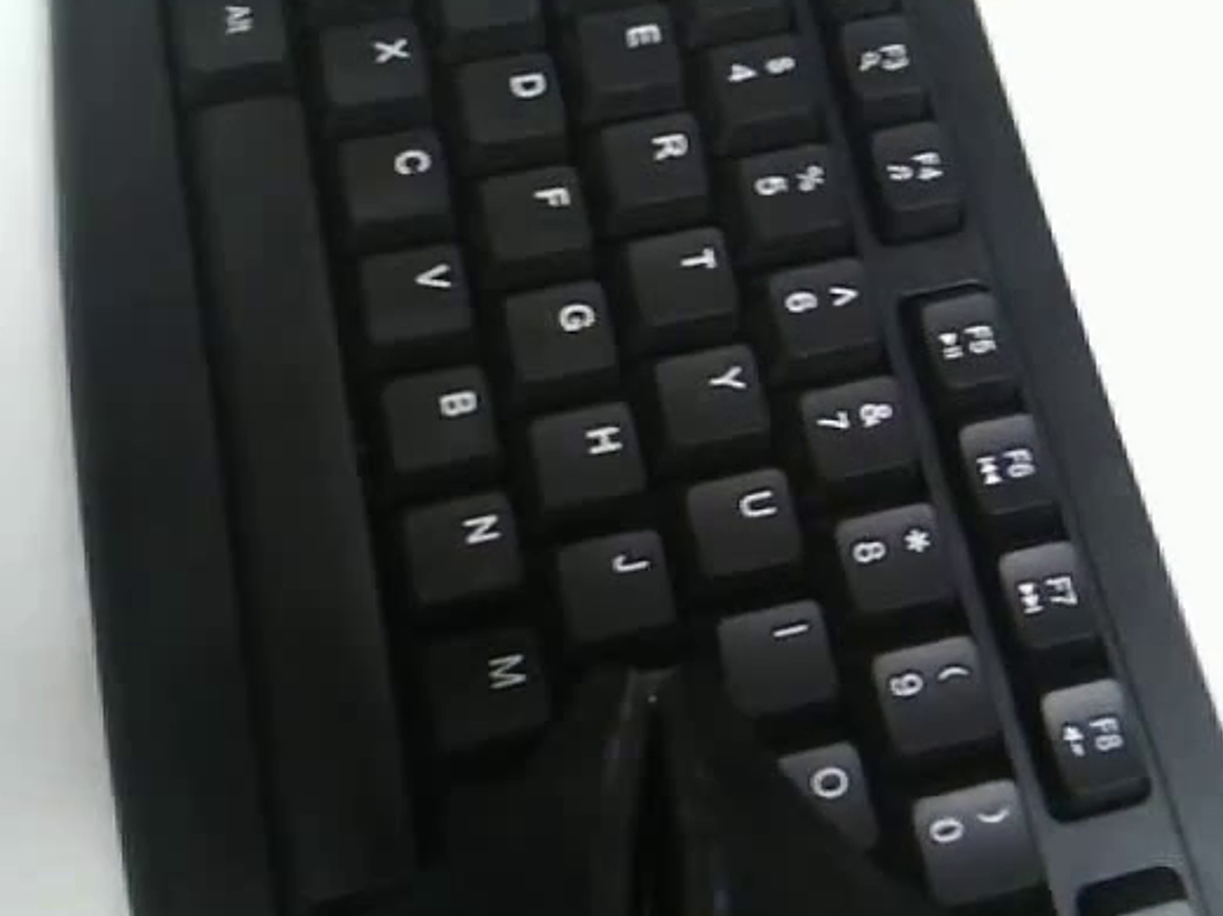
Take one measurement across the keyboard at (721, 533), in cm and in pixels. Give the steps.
Real size ≈ 14.9 cm
Edges: (88, 533), (1149, 533)
Size in pixels = 1149 - 88 = 1061 px
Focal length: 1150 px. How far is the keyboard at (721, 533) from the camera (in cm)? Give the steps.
Distance from the camera = focal length · real size / size in pixels = 1150 · 14.9 / 1061 = 16.1 cm
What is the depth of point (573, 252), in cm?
16.9
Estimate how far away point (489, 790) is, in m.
0.149
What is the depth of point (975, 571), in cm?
16.2
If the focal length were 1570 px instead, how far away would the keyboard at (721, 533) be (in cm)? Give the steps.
Distance from the camera = focal length · real size / size in pixels = 1570 · 14.9 / 1061 = 22.0 cm
